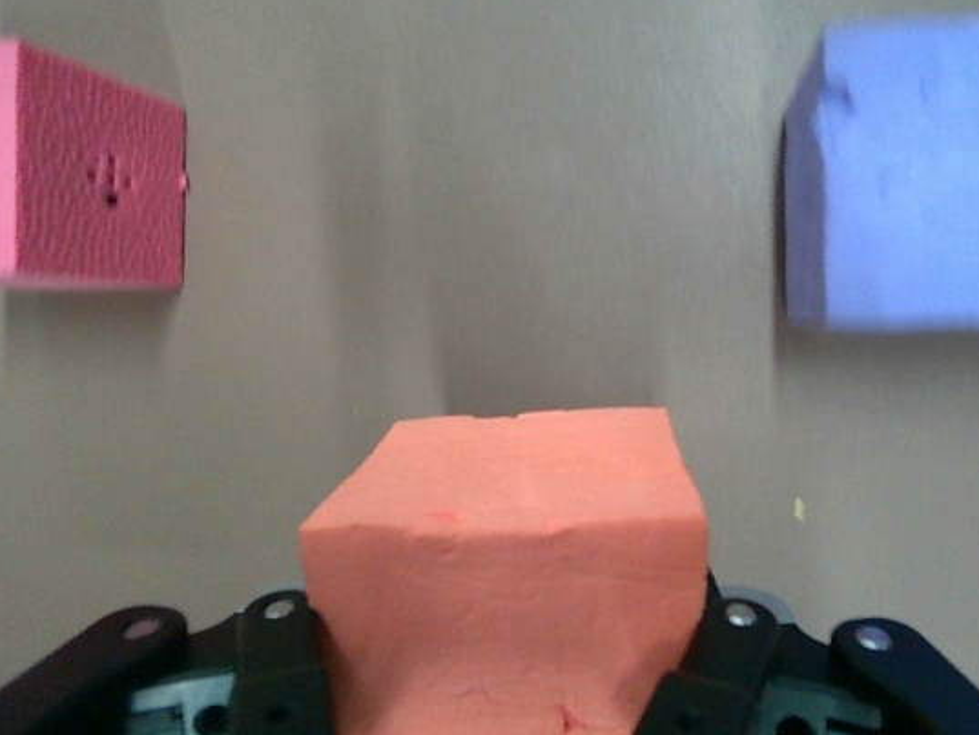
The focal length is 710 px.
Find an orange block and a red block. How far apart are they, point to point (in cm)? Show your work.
Orange block: pixel (505, 569), depth ~ 10.8 cm
Red block: pixel (84, 150), depth ~ 19.6 cm
Difference in the image plane ~ 15.2 cm
Depth difference = 19.6 - 10.8 = 8.8 cm
Total distance = sqrt(difference in the image plane**2 + depth difference**2) = sqrt(15.2**2 + 8.8**2) = 17.6 cm
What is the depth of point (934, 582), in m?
0.194
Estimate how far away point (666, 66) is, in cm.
20.8
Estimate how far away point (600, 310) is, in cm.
21.0
